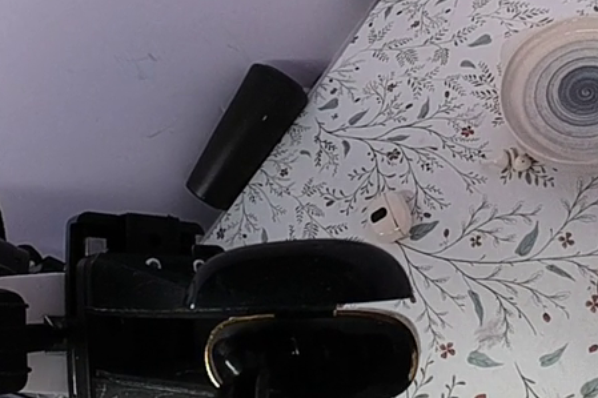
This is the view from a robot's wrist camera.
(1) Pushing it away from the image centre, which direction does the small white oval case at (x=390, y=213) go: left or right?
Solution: Right.
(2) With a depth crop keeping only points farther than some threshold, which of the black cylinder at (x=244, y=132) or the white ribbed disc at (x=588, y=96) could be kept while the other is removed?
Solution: The black cylinder.
